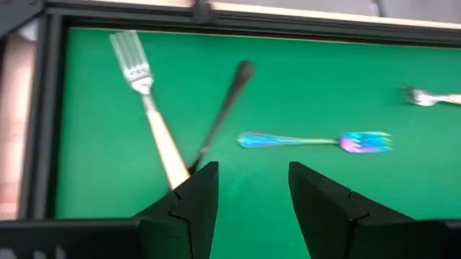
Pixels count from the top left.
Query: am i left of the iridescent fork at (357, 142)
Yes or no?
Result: Yes
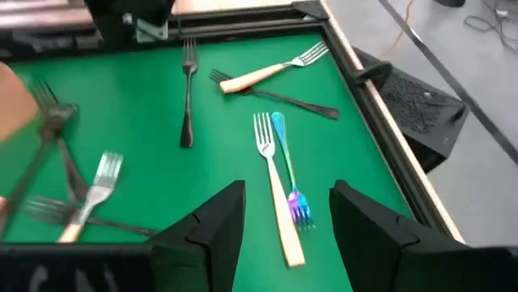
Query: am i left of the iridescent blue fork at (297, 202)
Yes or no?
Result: Yes
